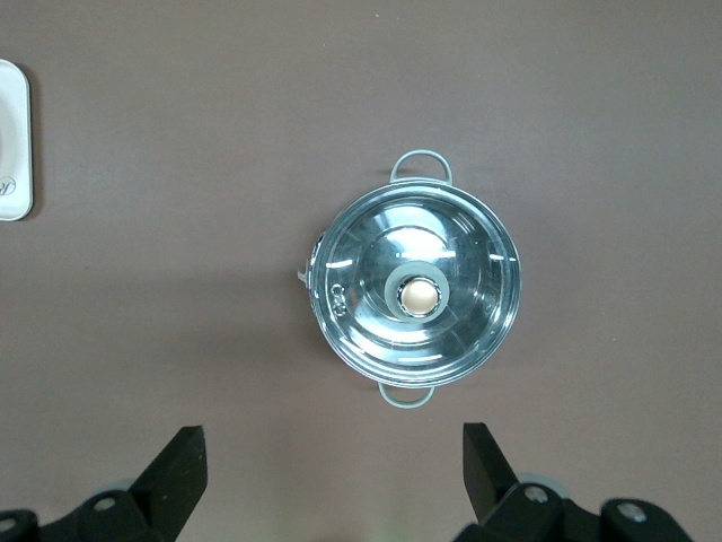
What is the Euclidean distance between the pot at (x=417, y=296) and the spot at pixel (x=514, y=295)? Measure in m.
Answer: About 0.138 m.
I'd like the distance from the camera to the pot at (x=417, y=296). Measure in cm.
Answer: About 45.2 cm.
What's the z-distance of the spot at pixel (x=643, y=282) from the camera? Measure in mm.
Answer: About 625 mm.
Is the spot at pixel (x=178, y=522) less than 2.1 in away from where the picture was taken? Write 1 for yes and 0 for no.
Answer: 0
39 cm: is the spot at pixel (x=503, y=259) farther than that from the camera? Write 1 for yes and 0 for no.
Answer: 1
